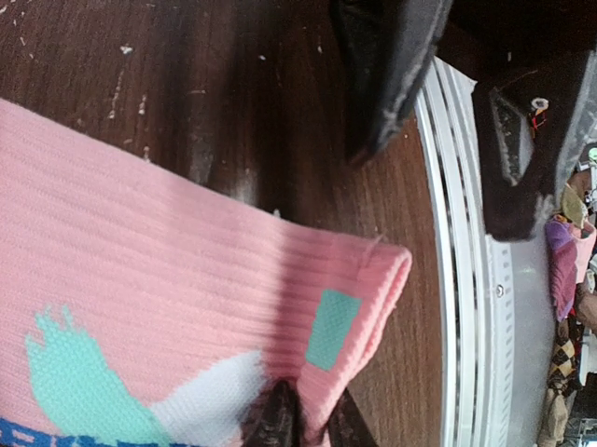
(1) Imagine a barrier running down the right edge of the frame. Which would be nearer to it sideways, the pink sock at x=187, y=297 or the metal rail at x=466, y=279?
(A) the pink sock
(B) the metal rail
Solution: (B)
(2) Pushing the pink sock at x=187, y=297 rightward: does that bring it nearer the image centre?
(A) no
(B) yes
Solution: (B)
(3) Starting at the camera, which would the arm touch after the shorter straight move, the pink sock at x=187, y=297 or the metal rail at x=466, y=279?
(A) the pink sock
(B) the metal rail
Solution: (A)
(4) If you counted objects on each side of the photo's vertical midline, which side's count, right or left, would include the metal rail at x=466, y=279?
(A) left
(B) right
Solution: (B)
